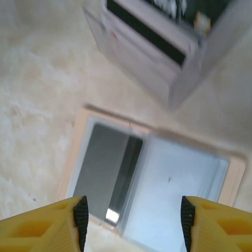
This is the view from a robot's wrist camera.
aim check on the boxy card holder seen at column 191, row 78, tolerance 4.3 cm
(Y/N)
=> N
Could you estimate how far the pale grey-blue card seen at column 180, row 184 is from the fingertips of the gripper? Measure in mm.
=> 84 mm
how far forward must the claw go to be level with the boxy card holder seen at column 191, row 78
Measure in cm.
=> 9.6 cm
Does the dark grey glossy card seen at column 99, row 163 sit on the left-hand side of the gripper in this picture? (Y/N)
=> Y
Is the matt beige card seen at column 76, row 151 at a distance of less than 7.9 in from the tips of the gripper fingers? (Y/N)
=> Y
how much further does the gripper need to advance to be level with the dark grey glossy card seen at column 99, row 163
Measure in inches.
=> 3.8 in
